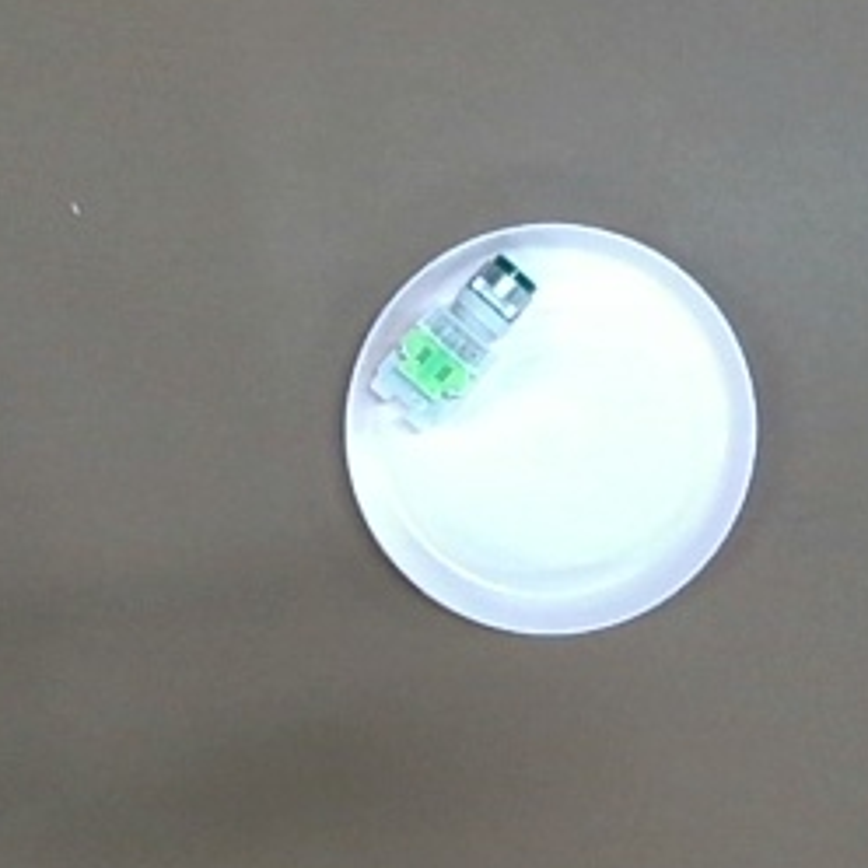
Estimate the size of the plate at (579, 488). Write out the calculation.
Real size ≈ 18.4 cm
Edge pixels: (344, 428), (754, 428)
Size in pixels = 754 - 344 = 410 px
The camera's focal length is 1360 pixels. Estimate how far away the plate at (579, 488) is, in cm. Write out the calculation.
Distance from the camera = focal length × real size / size in pixels = 1360 × 18.4 / 410 = 61.0 cm
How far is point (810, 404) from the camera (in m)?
0.62
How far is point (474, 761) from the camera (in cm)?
64.1
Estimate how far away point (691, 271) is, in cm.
61.3
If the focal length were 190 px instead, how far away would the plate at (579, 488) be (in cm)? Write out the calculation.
Distance from the camera = focal length × real size / size in pixels = 190 × 18.4 / 410 = 8.5 cm
